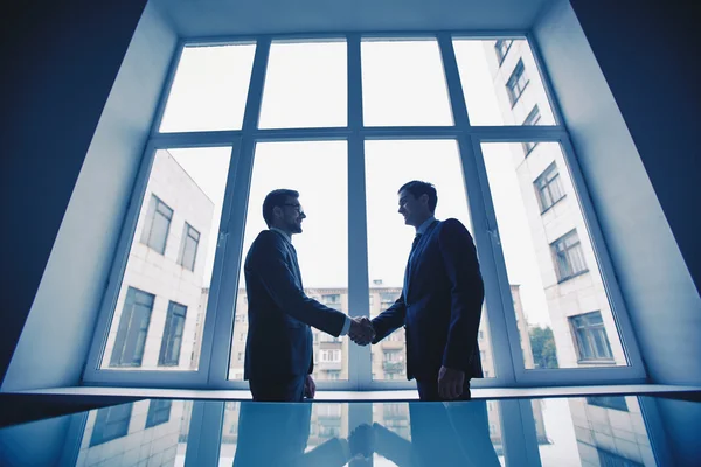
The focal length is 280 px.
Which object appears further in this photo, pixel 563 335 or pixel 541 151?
pixel 541 151

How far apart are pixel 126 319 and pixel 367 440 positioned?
220 cm

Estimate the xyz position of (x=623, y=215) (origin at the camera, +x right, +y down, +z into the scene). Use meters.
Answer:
(1.79, -0.12, 1.83)

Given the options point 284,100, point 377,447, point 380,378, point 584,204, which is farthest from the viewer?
point 284,100

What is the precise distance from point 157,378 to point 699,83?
3993mm

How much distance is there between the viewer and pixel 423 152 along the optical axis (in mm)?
2309

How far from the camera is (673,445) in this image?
38 cm

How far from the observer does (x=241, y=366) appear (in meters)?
1.79

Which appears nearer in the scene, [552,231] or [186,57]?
[552,231]

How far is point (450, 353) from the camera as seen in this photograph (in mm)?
980

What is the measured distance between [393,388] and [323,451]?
1.48 metres

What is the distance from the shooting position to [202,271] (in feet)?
6.47

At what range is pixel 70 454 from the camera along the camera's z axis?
360mm

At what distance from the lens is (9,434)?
0.42 metres

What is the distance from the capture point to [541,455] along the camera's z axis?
1.20ft

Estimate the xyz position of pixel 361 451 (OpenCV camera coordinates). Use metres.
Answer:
(0.02, 0.30, 0.38)

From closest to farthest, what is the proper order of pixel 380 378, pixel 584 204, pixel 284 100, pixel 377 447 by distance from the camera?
pixel 377 447 → pixel 380 378 → pixel 584 204 → pixel 284 100

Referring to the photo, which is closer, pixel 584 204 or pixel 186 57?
pixel 584 204

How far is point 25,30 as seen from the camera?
209 cm

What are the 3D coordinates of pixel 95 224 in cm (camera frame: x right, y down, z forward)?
(-168, -6, 185)

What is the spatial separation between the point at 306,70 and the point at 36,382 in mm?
2954

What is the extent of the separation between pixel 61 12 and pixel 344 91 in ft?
7.40

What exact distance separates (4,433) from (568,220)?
111 inches
